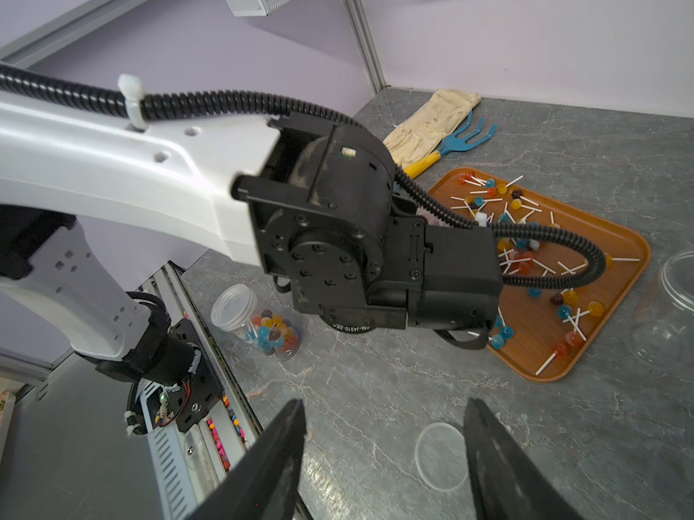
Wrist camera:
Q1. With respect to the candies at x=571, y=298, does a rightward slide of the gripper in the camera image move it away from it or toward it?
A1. Toward it.

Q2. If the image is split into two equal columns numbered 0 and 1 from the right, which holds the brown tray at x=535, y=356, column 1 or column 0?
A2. Column 0.

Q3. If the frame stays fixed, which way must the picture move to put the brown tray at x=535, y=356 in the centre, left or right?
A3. Left.

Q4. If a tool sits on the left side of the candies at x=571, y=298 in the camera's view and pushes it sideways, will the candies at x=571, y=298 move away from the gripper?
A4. Yes.

